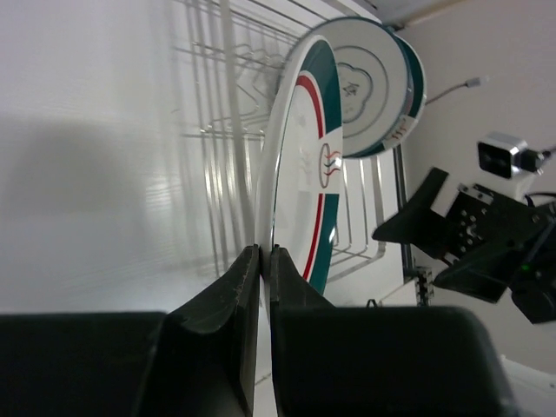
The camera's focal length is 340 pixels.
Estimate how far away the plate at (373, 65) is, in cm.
49.0
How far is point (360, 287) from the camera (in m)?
0.733
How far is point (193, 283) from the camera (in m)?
0.421
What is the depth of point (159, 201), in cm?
39.3
